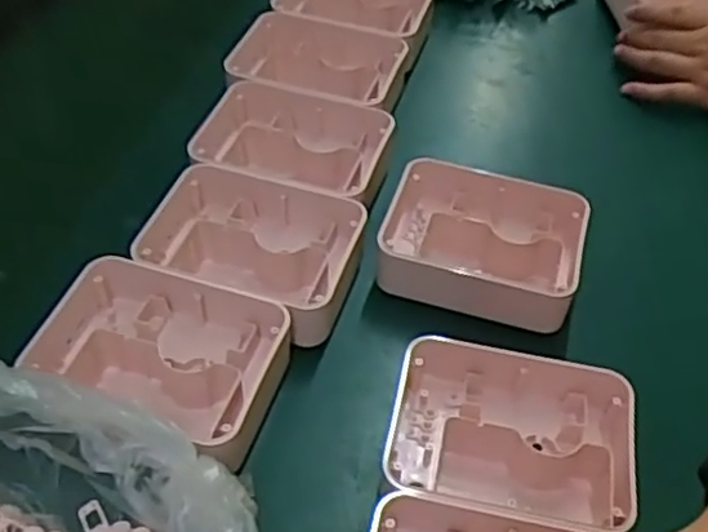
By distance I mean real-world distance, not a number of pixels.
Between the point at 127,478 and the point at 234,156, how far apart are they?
0.857 feet

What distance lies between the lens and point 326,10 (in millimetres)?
673

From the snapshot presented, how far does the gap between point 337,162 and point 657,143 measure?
28.8 centimetres

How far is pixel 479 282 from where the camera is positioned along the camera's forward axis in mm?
508

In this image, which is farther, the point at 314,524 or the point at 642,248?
the point at 642,248

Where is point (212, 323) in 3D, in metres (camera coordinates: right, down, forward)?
(-0.086, 0.035, 0.501)

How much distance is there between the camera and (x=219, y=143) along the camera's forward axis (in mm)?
634

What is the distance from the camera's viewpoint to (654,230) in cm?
68.5

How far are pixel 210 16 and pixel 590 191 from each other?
41.7cm

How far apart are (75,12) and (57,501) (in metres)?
0.600

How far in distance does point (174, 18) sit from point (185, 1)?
2.0 centimetres

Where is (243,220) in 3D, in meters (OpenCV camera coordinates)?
(-0.075, -0.031, 0.557)

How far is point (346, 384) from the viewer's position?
49.2 cm

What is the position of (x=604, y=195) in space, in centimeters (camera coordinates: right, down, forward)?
(21.1, -5.9, 68.7)

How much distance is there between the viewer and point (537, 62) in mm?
729

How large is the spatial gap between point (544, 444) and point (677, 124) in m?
0.352

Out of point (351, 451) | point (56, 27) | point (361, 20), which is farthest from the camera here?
point (56, 27)

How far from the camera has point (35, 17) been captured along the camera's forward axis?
0.830 metres

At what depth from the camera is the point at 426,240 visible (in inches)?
21.32

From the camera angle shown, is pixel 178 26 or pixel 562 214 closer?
pixel 562 214

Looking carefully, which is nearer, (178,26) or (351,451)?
(351,451)

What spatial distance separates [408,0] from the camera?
0.694 m

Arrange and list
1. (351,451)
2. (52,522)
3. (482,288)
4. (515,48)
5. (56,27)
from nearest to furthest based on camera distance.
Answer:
(52,522), (351,451), (482,288), (515,48), (56,27)
